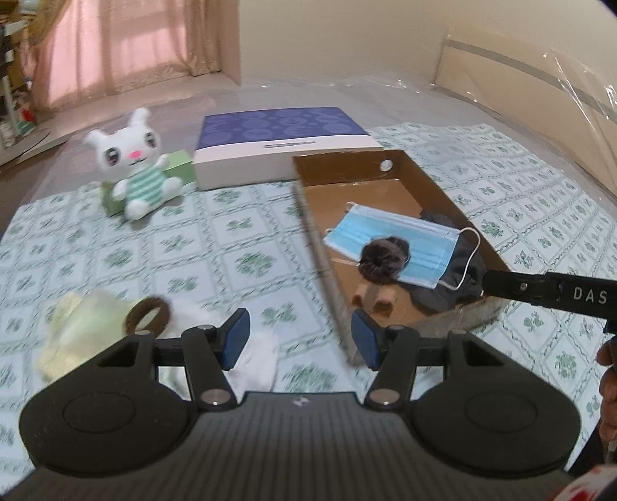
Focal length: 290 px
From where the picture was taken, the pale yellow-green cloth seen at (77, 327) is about 23.8 cm away.
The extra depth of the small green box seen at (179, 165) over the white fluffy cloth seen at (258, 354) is 22.8 cm.
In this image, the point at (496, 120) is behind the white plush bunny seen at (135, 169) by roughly 65.1 cm.
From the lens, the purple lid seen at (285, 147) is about 50.5 cm away.
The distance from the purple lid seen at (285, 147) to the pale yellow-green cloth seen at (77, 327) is 43.9 cm.
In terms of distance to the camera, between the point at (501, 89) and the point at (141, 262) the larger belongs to the point at (501, 89).
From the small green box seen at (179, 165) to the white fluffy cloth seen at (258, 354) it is 39.2 cm.
